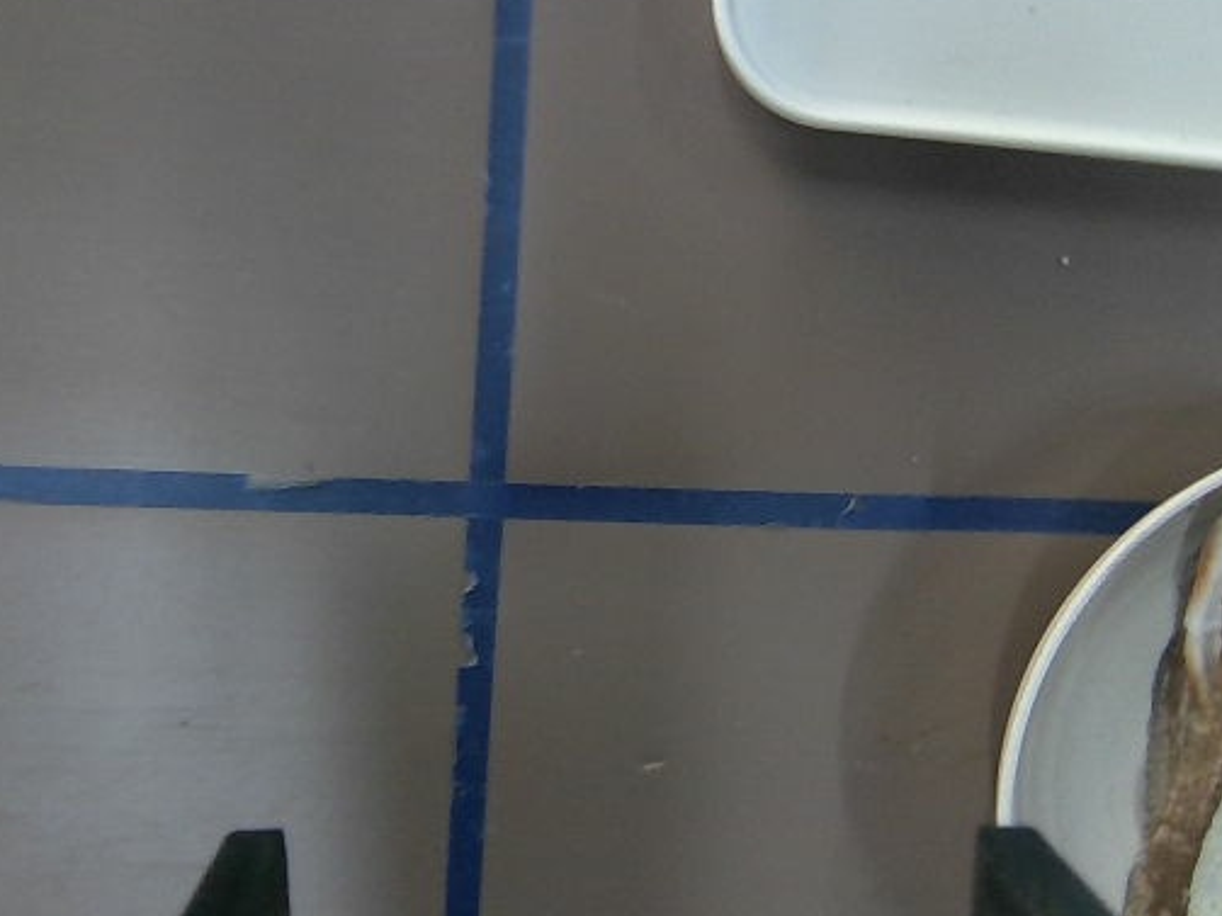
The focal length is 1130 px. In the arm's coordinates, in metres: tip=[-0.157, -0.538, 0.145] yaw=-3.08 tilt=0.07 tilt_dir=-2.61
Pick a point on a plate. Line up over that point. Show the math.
Plate: at (1079, 10)
Spot straight below the gripper: (548, 618)
Gap right in the picture ≈ 0.143 m
Gap up in the picture ≈ 0.159 m
Picture right, in the arm's axes = (cos(yaw), sin(yaw)) = (cos(-3.08), sin(-3.08)) = (-0.998, -0.062)
Picture up, in the arm's axes = (-sin(yaw), cos(yaw)) = (0.062, -0.998)
Move = gap right · picture right + gap up · picture up = 0.143 · (-0.998, -0.062) + 0.159 · (0.062, -0.998) = (-0.133, -0.168) m
Goal = tip + move = (-0.157, -0.538) + (-0.133, -0.168) = (-0.290, -0.706) m
Distance to move = √((-0.133)² + (-0.168)²) = 0.214 m
Already lined up (within 0.02 m)? 0.214 ≥ 0.02, so no
